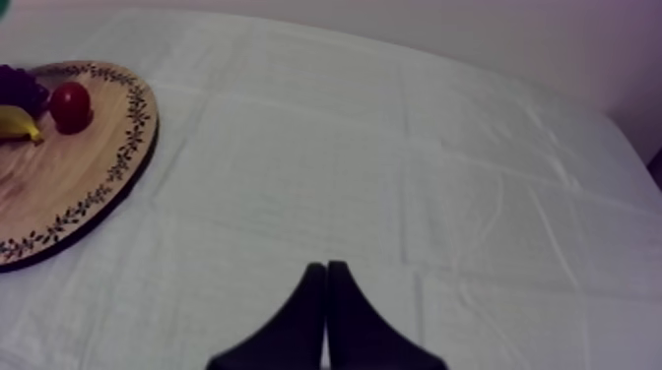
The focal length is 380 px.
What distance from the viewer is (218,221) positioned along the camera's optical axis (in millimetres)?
302

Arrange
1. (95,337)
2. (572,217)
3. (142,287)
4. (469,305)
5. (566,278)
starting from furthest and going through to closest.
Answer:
(572,217), (566,278), (469,305), (142,287), (95,337)

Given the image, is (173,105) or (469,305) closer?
(469,305)

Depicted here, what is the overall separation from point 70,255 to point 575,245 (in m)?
0.514

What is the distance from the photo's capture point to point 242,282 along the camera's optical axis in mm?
272

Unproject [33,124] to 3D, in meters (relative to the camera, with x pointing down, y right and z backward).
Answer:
(-0.062, -0.307, -0.288)

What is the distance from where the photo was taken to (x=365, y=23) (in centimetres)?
58.5

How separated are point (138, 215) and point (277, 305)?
0.449ft

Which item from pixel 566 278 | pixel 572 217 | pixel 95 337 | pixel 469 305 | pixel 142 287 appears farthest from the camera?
pixel 572 217

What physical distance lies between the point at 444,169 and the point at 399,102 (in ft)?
0.396

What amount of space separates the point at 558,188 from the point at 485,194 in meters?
0.136

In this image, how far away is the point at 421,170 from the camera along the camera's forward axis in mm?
408

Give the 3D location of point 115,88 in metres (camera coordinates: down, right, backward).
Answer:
(-0.112, -0.257, -0.370)

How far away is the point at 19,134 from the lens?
28.0cm

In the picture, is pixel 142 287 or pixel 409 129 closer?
pixel 142 287

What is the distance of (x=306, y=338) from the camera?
0.233ft

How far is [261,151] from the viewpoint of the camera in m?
0.369

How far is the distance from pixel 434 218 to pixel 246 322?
0.205 metres

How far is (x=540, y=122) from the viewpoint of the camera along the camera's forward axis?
1.821 feet

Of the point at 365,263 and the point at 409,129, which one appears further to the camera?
the point at 409,129

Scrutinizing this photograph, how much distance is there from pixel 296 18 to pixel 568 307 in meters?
0.562

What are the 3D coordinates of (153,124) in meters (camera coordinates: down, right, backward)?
(-0.061, -0.186, -0.341)

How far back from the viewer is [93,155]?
0.301 m
